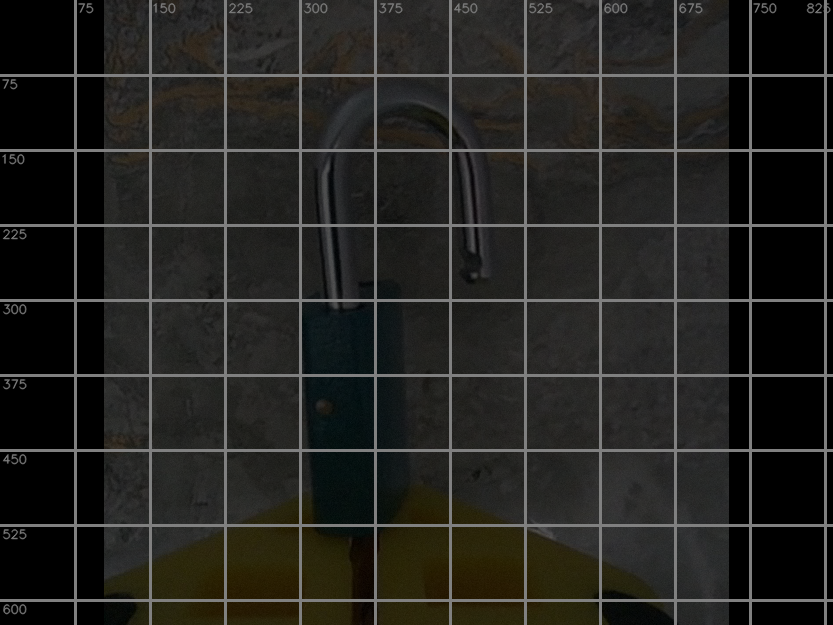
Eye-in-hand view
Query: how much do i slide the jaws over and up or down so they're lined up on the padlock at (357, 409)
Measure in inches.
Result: 0.0 inches to the left, then 1.0 inches up
